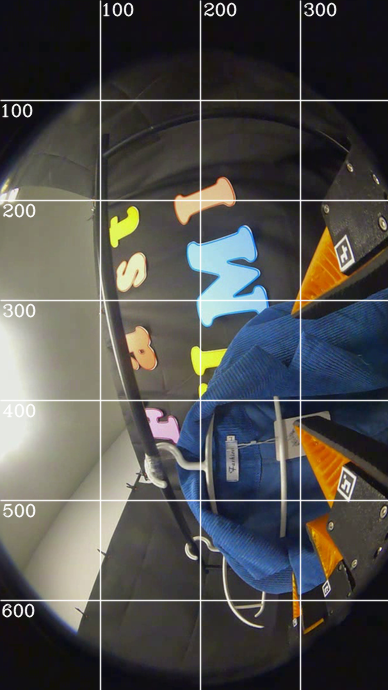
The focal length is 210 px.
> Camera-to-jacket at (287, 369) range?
187 mm
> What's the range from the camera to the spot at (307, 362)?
175 mm
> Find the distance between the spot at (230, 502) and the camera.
186 mm
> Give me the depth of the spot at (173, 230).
809 mm
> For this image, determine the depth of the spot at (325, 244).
81 mm
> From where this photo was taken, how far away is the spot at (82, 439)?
1777 mm
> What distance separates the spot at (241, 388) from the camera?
189 mm
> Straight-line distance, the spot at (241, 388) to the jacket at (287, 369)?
59 mm
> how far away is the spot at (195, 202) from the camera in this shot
737 mm
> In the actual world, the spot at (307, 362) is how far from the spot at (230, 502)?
185 mm
